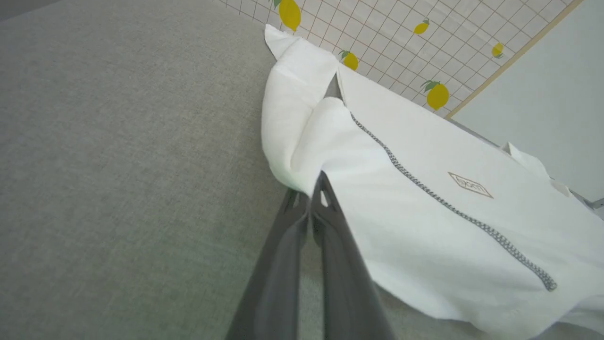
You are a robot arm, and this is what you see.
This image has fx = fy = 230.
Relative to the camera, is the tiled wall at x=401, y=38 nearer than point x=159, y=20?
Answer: No
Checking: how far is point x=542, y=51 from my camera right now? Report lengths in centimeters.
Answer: Roughly 71.4cm
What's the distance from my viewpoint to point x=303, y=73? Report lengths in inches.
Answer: Roughly 10.1in
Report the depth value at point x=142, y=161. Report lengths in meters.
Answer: Roughly 0.154m
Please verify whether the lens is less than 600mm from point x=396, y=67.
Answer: No
